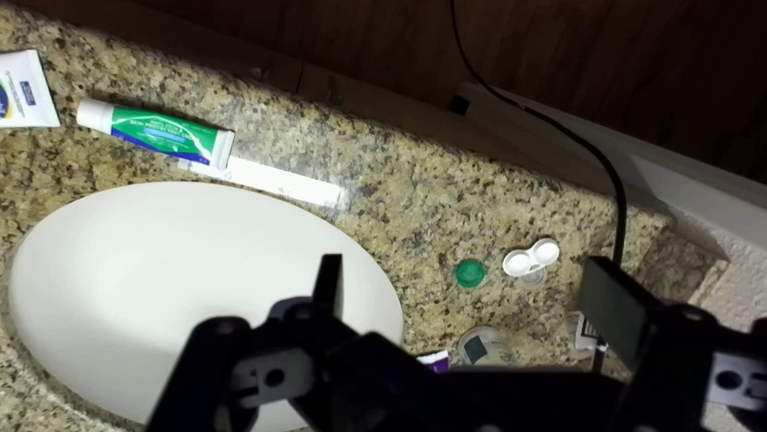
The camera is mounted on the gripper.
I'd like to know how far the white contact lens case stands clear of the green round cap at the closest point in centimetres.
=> roughly 1.9 cm
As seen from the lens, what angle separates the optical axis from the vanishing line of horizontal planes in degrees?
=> roughly 65 deg
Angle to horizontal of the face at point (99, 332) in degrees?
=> roughly 1 deg
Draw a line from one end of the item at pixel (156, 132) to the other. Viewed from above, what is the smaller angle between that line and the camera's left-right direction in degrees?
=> roughly 20 deg
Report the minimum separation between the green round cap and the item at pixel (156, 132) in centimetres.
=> roughly 25.3 cm
